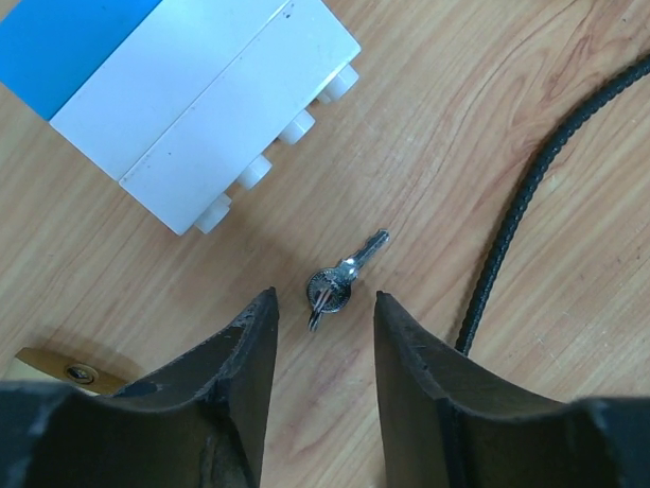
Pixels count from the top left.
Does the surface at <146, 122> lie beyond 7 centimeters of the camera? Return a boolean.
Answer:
true
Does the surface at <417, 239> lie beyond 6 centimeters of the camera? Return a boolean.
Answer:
true
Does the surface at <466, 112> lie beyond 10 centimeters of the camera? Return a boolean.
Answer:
true
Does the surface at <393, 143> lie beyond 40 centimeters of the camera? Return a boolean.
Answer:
false
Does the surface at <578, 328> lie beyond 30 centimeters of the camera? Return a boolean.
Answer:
false
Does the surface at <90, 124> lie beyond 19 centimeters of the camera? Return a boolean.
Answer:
false
